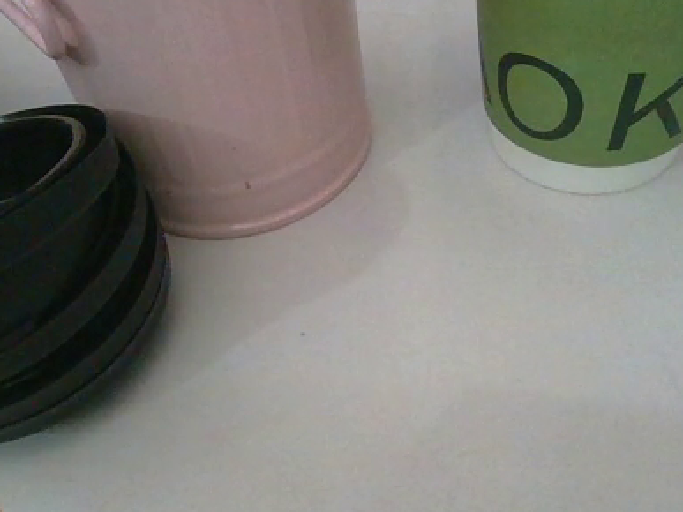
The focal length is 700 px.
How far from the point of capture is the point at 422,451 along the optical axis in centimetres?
16.4

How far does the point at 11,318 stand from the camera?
143 millimetres

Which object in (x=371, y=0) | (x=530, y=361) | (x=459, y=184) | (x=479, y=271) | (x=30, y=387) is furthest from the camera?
(x=371, y=0)

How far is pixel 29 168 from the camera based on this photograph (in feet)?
0.643

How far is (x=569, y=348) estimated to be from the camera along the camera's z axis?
7.02 inches

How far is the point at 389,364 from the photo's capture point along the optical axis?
0.181m

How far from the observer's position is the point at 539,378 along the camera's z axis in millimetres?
173

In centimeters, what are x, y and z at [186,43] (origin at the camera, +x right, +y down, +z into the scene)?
(-3.7, -5.1, 16.8)

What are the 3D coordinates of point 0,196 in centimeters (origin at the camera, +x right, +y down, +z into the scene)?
(-9.8, -1.7, 19.9)

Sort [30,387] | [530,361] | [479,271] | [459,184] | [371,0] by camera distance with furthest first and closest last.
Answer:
1. [371,0]
2. [459,184]
3. [479,271]
4. [530,361]
5. [30,387]

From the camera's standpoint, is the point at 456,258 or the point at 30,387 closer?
the point at 30,387

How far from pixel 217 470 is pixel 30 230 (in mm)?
72

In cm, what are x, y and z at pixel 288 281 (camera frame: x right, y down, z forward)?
(-1.6, 0.8, 20.3)

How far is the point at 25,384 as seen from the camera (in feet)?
0.506

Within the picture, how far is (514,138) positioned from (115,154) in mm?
117

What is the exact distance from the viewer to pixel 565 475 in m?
0.156

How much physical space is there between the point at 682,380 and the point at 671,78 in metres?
0.076

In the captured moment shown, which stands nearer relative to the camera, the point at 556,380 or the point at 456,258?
the point at 556,380

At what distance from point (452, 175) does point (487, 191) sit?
0.043 ft

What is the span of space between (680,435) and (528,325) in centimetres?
4.5

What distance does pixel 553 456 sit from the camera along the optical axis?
160 mm

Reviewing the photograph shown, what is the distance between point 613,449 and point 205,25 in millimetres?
138

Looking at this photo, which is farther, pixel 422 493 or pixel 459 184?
pixel 459 184
